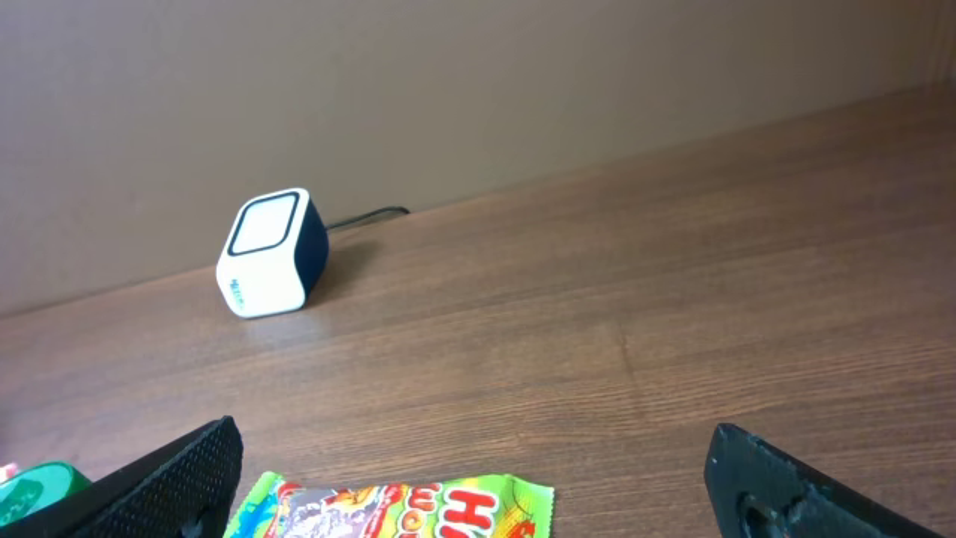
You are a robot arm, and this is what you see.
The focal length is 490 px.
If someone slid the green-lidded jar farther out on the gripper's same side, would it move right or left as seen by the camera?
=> left
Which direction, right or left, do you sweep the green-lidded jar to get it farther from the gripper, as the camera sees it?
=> left
